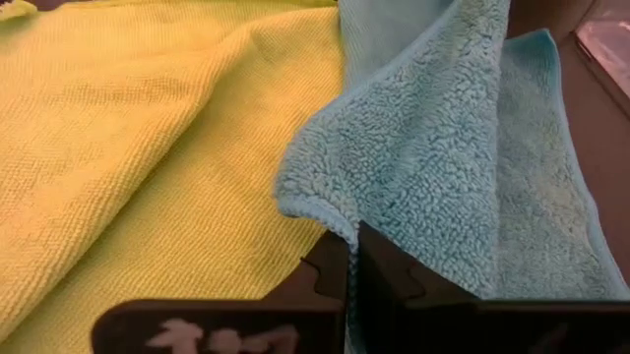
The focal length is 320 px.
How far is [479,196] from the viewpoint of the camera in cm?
12.8

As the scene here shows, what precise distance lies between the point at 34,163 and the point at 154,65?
70mm

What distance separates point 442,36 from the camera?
0.161 meters

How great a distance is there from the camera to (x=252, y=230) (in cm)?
14.0

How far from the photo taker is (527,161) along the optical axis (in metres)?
0.171

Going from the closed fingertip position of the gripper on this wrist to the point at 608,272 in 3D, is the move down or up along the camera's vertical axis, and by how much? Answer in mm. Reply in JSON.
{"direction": "down", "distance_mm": 24}

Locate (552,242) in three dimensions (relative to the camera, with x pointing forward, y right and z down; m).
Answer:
(0.148, 0.111, 0.030)

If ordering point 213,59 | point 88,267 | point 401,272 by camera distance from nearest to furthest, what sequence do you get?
point 401,272
point 88,267
point 213,59

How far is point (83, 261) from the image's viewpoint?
0.126 meters

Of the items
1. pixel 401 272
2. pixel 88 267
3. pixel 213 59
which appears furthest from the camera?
pixel 213 59

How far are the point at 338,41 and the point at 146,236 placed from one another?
0.160 m

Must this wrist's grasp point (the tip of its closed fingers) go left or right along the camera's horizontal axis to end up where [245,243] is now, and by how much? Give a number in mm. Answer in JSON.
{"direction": "left", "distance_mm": 40}

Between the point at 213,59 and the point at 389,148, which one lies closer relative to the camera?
the point at 389,148

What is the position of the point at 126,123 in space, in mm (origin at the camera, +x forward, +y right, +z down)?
(147, -88, -25)

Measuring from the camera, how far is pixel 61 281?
0.398 ft

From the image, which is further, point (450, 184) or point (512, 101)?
point (512, 101)

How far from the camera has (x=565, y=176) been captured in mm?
168

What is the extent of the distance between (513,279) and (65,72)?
0.239 metres

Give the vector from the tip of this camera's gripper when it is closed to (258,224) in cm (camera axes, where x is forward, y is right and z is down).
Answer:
(3.2, -3.6, 0.2)

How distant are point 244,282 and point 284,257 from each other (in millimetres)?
19

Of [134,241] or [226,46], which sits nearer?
[134,241]

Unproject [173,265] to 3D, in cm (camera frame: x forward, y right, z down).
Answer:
(12.8, -5.7, 3.5)

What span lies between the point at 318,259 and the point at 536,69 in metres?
0.217

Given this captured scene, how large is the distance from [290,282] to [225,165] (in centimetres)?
10.3

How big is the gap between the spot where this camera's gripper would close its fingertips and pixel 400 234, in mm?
26

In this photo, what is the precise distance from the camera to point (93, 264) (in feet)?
0.412

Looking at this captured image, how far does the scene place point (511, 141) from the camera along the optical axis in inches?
6.96
